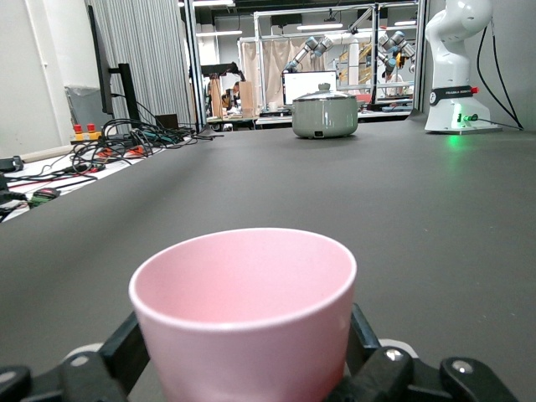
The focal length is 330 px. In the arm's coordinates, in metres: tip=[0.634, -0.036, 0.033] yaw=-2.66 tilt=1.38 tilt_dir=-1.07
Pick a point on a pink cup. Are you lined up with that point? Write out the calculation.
Pink cup: pixel (243, 310)
Going straight down, the gripper lands at: (255, 371)
Error right in the picture ≈ 0.001 m
Error up in the picture ≈ -0.014 m (as if seen from straight overhead; perspective puts the point's pixel above the landing spot)
Picture right, in the arm's axes = (cos(yaw), sin(yaw)) = (cos(-2.66), sin(-2.66)) = (-0.886, -0.463)
Picture up, in the arm's axes = (-sin(yaw), cos(yaw)) = (0.463, -0.886)
Move = error right × picture right + error up × picture up = 0.001 × (-0.886, -0.463) + (-0.014) × (0.463, -0.886) = (-0.007, 0.012) m
Target = tip + move = (0.634, -0.036) + (-0.007, 0.012) = (0.627, -0.024) m
Length of the move = √((-0.007)² + 0.012²) = 0.014 m
Lined up (within 0.02 m)? 0.014 < 0.02, so yes
